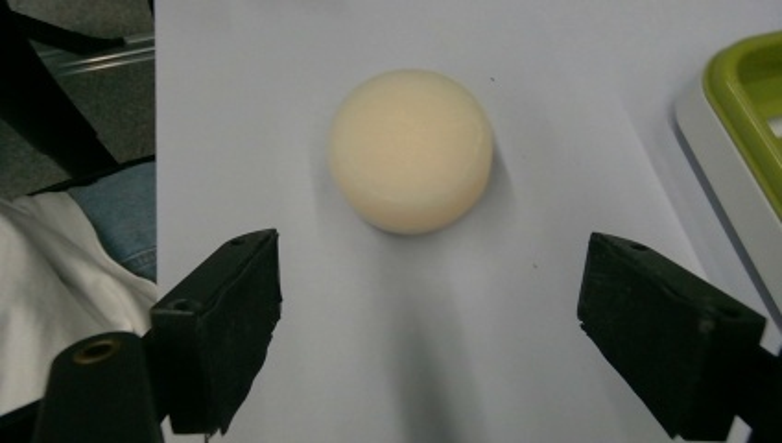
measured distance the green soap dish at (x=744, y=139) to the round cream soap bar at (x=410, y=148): 0.12 meters
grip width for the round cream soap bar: 0.06 meters
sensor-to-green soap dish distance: 0.15 meters
